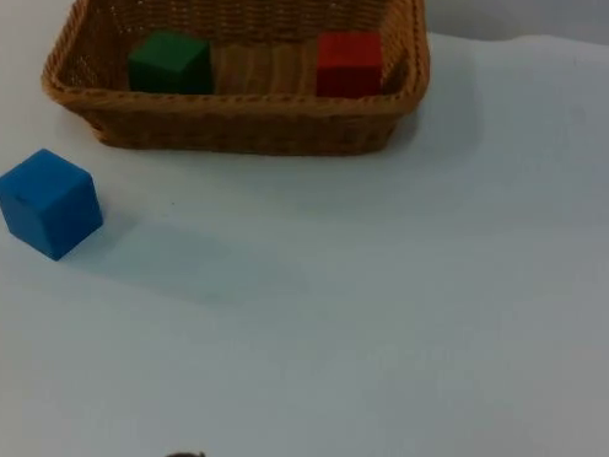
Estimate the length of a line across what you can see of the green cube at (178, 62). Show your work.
Physical size: about 6.5 cm
Opposite edges: (129, 62), (210, 62)
Size in pixels = 210 - 129 = 81 px
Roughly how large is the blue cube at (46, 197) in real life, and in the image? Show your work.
Physical size: about 6.8 cm
Opposite edges: (22, 162), (78, 243)
Size in pixels = sqrt((78 - 22)^2 + (243 - 162)^2) = 98 px
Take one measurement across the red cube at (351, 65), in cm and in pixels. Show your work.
Physical size: about 4.8 cm
Opposite edges: (317, 65), (381, 65)
Size in pixels = 381 - 317 = 64 px
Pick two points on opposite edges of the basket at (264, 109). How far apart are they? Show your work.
Physical size: about 29.1 cm
Opposite edges: (44, 70), (429, 70)
Size in pixels = 429 - 44 = 385 px
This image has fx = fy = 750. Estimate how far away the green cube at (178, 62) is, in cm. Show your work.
Depth = focal length * physical size / size in pixels = 750 * 6.5 / 81 = 60.2 cm
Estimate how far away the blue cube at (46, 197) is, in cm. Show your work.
Depth = focal length * physical size / size in pixels = 750 * 6.8 / 98 = 52.0 cm
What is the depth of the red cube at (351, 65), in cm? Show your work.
Depth = focal length * physical size / size in pixels = 750 * 4.8 / 64 = 56.2 cm
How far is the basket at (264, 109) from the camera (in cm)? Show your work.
Depth = focal length * physical size / size in pixels = 750 * 29.1 / 385 = 56.7 cm
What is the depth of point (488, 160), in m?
0.591
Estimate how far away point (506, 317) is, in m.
0.489
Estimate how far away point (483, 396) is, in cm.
45.1
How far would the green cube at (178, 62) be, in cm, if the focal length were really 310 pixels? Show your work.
Depth = focal length * physical size / size in pixels = 310 * 6.5 / 81 = 24.9 cm
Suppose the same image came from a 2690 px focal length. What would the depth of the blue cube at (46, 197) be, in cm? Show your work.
Depth = focal length * physical size / size in pixels = 2690 * 6.8 / 98 = 186.7 cm
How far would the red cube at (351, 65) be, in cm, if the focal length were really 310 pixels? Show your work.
Depth = focal length * physical size / size in pixels = 310 * 4.8 / 64 = 23.2 cm
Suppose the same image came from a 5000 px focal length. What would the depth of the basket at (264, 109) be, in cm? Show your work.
Depth = focal length * physical size / size in pixels = 5000 * 29.1 / 385 = 377.9 cm
